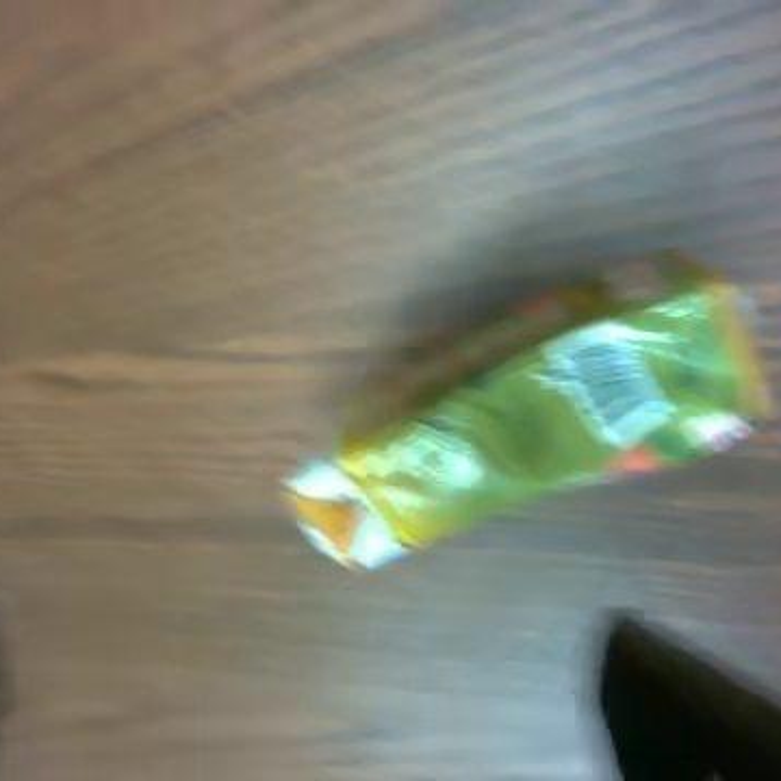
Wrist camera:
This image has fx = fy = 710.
Horizontally speaking, is the green packet right of the tool tip? Yes or no?
=> Yes
Going 10 centimeters along the direction the fingers point: short of the green packet still? Yes or no?
=> No
